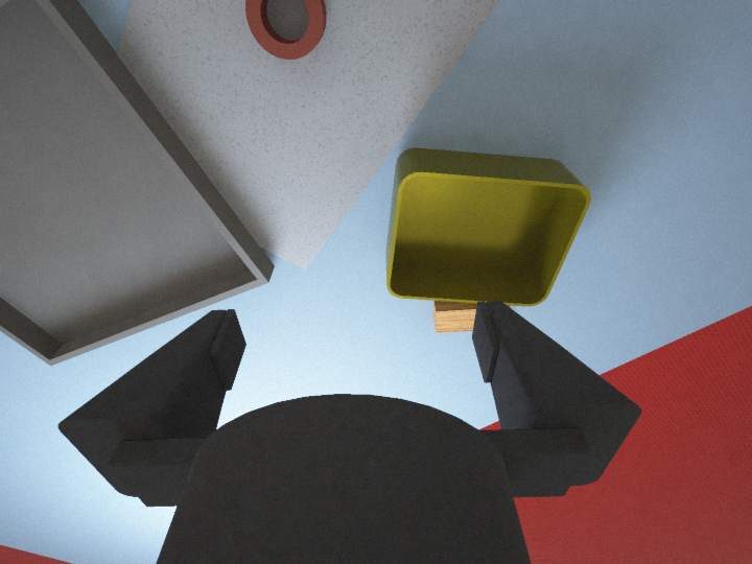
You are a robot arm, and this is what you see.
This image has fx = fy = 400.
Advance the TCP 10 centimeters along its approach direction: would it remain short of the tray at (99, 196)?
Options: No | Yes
Yes
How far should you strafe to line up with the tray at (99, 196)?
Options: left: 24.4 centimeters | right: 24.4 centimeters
left: 24.4 centimeters
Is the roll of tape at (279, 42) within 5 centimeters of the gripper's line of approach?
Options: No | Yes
No
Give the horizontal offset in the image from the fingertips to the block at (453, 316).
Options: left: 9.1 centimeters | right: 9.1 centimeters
right: 9.1 centimeters
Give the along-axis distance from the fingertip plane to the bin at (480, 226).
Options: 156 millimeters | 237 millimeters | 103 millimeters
237 millimeters
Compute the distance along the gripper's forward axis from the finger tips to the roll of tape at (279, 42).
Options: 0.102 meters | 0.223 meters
0.223 meters
